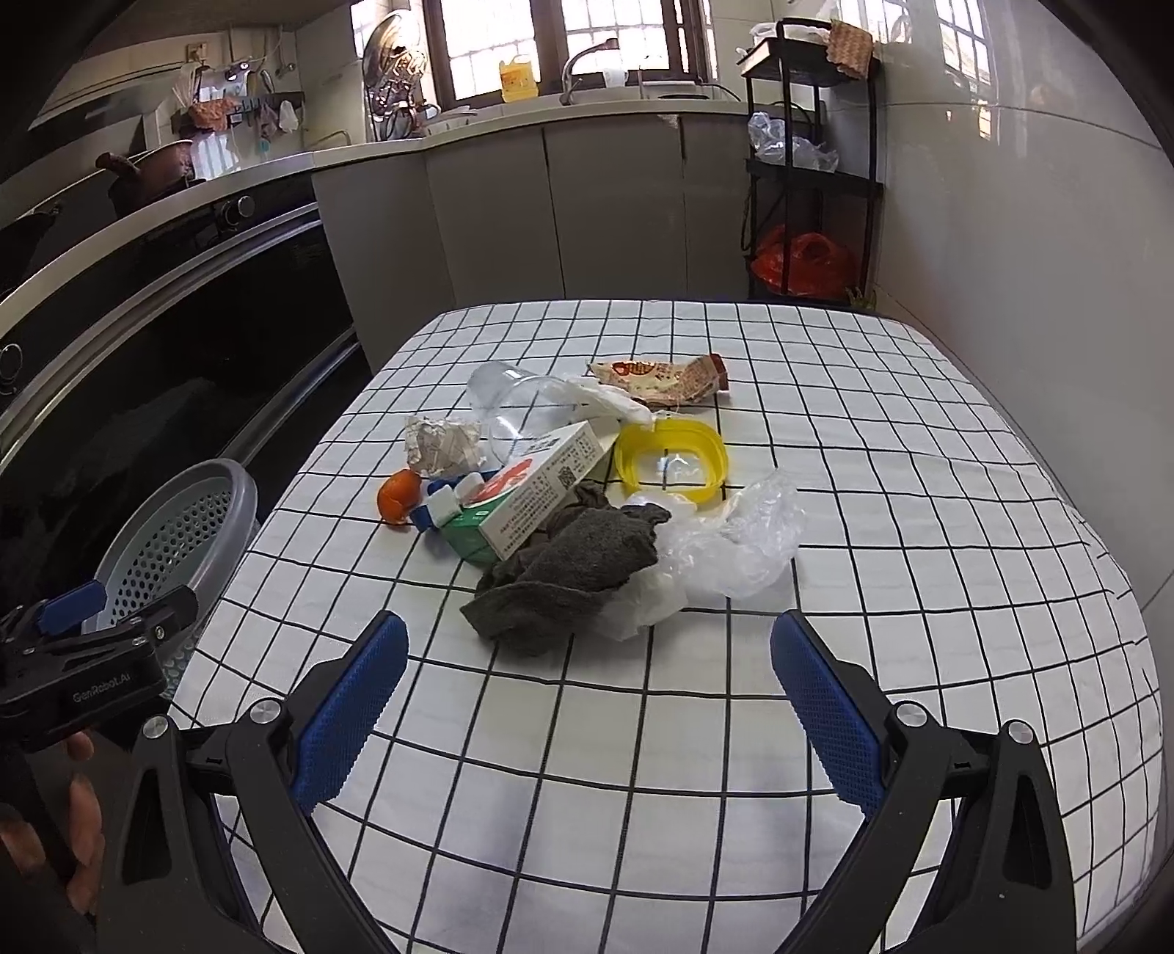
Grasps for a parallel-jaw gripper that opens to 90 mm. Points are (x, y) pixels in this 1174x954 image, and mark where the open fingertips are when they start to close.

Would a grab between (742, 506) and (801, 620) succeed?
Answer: No

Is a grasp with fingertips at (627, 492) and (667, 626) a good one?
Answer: Yes

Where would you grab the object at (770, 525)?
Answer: [[642, 489], [663, 635]]

